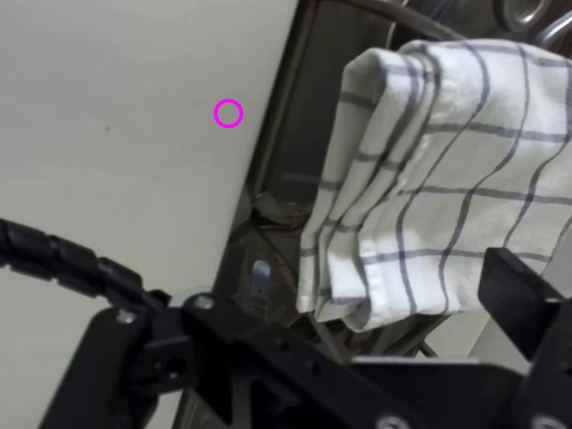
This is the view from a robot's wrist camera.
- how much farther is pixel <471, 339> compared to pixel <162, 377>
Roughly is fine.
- 307 mm
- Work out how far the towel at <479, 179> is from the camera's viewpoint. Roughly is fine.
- 226 mm
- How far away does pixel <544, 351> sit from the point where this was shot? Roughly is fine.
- 90 mm
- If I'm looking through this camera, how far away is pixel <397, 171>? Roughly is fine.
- 190 mm
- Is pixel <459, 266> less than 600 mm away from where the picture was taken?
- Yes
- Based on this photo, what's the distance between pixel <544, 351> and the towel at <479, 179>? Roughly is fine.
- 150 mm
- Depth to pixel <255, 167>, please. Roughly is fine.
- 218 mm
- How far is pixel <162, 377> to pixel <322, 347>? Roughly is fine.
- 187 mm
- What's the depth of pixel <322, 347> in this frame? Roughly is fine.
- 286 mm
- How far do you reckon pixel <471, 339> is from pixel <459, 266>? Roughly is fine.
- 203 mm
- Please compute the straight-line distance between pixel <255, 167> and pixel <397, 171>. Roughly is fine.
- 69 mm
